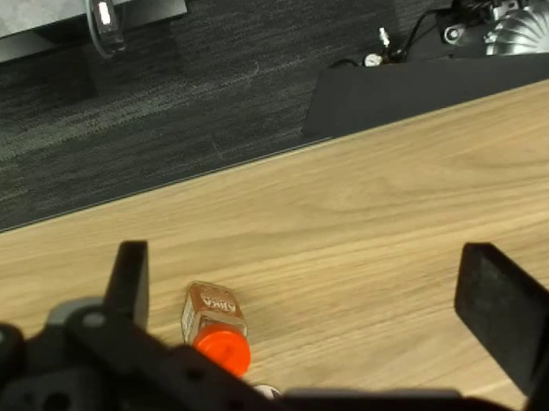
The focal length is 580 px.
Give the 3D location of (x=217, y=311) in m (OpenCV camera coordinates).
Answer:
(-0.045, 0.083, 0.456)

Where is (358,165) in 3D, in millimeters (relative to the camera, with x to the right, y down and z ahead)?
(74, -37, 539)

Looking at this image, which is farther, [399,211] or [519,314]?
[399,211]

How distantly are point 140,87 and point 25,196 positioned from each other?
420mm

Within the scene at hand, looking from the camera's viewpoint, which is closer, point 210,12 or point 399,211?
point 399,211

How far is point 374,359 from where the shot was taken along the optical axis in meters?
0.587

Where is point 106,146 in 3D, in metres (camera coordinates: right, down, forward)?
(-0.444, -0.156, 1.484)

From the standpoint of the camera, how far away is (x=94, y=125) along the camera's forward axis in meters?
1.468

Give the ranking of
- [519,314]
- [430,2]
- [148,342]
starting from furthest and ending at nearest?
[430,2], [519,314], [148,342]

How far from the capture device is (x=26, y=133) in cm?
143.8

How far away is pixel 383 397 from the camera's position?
10.1 cm

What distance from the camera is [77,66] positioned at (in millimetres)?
1432

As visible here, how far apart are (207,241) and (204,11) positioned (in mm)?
1097

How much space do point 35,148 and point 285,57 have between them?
2.307ft

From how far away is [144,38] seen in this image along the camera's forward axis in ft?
4.767

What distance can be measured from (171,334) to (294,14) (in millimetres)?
1183

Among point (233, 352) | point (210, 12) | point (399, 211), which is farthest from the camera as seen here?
point (210, 12)

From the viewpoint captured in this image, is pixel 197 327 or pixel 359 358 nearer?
pixel 197 327

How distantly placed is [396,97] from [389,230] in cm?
50.0

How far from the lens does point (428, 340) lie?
1.952 ft

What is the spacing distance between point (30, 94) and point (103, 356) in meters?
1.484

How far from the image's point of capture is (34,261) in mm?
493

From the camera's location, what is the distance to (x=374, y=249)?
1.841ft
